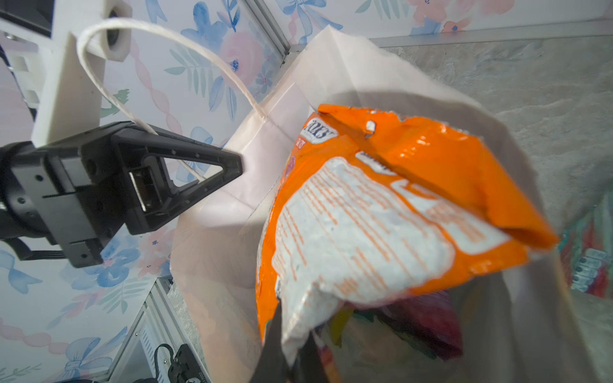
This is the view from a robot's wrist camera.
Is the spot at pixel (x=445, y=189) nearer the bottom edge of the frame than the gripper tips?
No.
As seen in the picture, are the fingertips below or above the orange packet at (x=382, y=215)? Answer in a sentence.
The fingertips appear below the orange packet at (x=382, y=215) in the picture.
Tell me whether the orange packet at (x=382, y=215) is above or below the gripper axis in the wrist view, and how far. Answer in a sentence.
In the gripper's frame, the orange packet at (x=382, y=215) sits relative to its pointing line, up or down, at 4.9 centimetres up.
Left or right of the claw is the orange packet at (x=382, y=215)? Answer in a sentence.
The side of the gripper that the orange packet at (x=382, y=215) is on is the right.
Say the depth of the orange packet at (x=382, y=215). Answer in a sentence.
Judging by eye, the orange packet at (x=382, y=215) is 7.0 centimetres from the camera.
